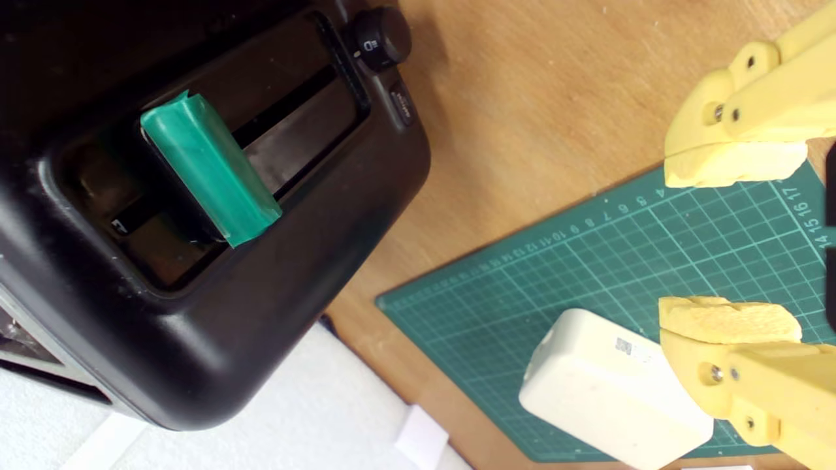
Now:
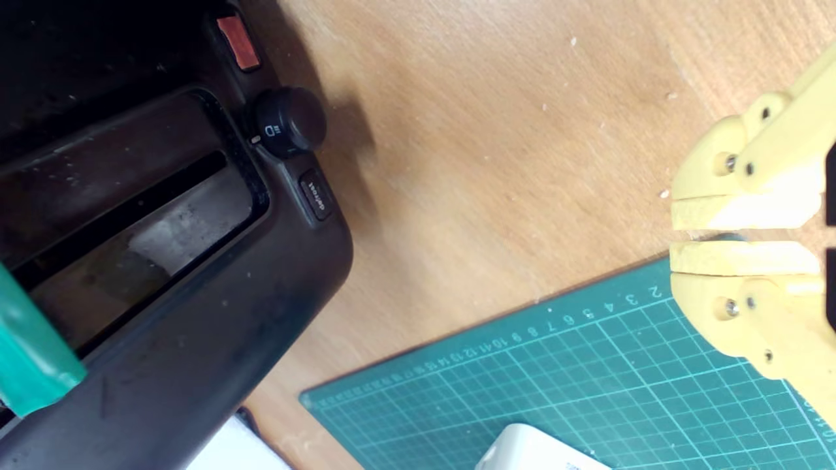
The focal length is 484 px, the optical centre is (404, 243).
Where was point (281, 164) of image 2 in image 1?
[376, 76]
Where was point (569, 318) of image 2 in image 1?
[624, 207]
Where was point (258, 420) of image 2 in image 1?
[338, 325]
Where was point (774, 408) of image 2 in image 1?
[806, 277]
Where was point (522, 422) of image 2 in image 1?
[577, 307]
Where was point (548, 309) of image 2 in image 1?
[605, 200]
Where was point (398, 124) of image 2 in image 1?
[471, 37]
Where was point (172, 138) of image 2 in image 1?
[298, 52]
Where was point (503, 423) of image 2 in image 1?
[560, 310]
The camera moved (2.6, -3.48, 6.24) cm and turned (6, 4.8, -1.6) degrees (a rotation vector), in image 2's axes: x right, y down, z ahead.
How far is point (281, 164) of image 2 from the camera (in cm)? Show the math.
In image 1: (376, 76)
Lens distortion: small
Without the rotation = (376, 76) rotated by (-6, -4.8, 1.6) degrees = (340, 129)
Parallax in x = 340 - 281 = 59 px
Pixels from centre = 340 - 404 = -64 px
Depth = (focal length * move right - pixels from centre * move ahead) / parallax = (484 * 2.6 - (-64) * 6.24) / 59 = (1258.4 - (-399.36)) / 59 = 1657.76 / 59 = 28.1 cm
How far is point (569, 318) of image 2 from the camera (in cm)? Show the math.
In image 1: (624, 207)
Lens distortion: small
Without the rotation = (624, 207) rotated by (-6, -4.8, 1.6) degrees = (577, 264)
Parallax in y = 264 - 318 = -54 px
Pixels from centre = 264 - 243 = 21 px
Depth = (focal length * move down - pixels from centre * move ahead) / parallax = (484 * (-3.48) - 21 * 6.24) / (-54) = (-1684.32 - 131.04) / (-54) = -1815.36 / (-54) = 33.6 cm
